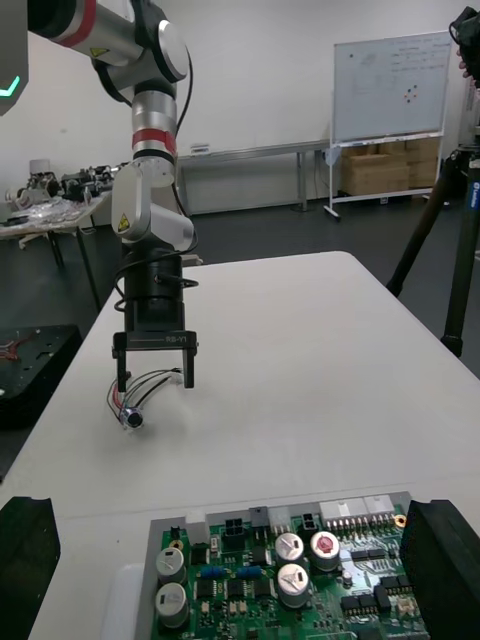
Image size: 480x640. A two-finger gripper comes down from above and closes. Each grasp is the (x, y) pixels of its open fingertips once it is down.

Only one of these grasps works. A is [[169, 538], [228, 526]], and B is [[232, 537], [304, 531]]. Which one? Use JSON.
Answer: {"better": "A", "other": "misses"}

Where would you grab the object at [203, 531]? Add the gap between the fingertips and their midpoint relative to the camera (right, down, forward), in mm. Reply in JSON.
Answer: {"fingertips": [[164, 536], [234, 528]], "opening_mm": 49, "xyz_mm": [-24, 146, 270]}

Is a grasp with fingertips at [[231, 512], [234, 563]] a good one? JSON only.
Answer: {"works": true}

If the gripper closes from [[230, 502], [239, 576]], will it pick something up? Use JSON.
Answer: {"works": true}

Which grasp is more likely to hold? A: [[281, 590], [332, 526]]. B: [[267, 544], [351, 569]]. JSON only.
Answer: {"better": "B", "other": "finger_hits_object"}

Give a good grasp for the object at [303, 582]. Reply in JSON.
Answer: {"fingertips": [[258, 569], [358, 574]]}

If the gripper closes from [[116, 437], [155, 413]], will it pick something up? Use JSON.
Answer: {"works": true}

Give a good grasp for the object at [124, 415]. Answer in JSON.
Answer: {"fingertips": [[118, 428], [144, 414]]}

